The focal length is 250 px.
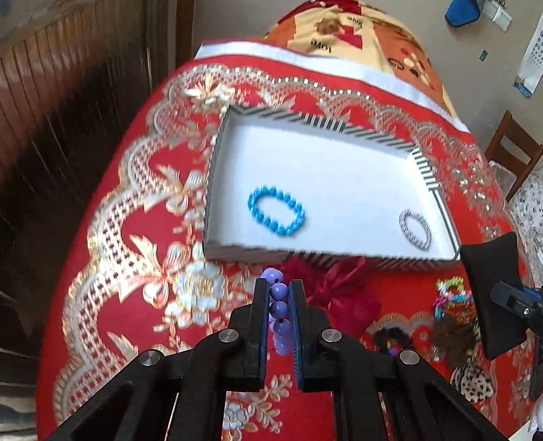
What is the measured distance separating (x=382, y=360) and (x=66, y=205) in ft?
1.568

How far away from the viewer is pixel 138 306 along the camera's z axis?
0.669ft

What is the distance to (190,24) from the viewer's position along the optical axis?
1.972ft

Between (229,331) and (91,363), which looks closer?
(229,331)

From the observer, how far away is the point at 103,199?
0.836 ft

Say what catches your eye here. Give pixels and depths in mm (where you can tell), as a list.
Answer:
- dark red bow (341, 290): 228 mm
- red embroidered cloth (123, 246): 232 mm
- silver bracelet (415, 229)
- blue bead bracelet (275, 210)
- wooden chair (515, 150)
- purple bead bracelet (280, 307)

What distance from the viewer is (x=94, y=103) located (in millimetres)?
360

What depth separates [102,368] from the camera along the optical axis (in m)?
0.163

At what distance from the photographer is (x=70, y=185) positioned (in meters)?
0.337

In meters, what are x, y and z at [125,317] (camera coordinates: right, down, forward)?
(-0.136, 0.089, 0.196)

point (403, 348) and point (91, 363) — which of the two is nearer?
point (91, 363)

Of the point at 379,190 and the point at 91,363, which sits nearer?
the point at 91,363

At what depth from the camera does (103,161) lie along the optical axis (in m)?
0.442

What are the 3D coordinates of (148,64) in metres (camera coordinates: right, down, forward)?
(-0.326, -0.413, 0.523)

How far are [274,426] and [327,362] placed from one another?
0.167 m

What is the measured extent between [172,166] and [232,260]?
151 millimetres

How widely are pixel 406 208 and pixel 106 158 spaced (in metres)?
0.577

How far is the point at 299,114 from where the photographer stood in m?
0.352
